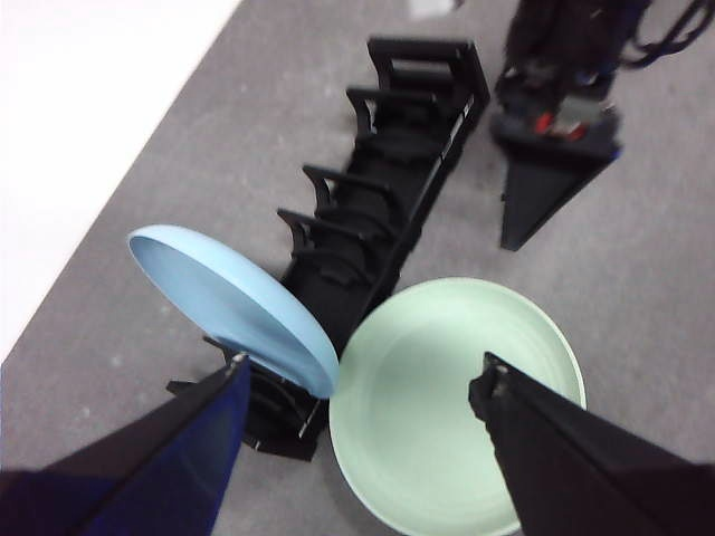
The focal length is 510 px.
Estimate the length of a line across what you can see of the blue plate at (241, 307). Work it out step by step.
Real size ≈ 17.5 cm
Edge pixels: (134, 232), (337, 372)
Size in the image = √((337 - 134)² + (372 - 232)²) = 247 px
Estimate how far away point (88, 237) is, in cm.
72.8
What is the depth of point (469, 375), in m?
0.42
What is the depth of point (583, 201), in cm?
43.8
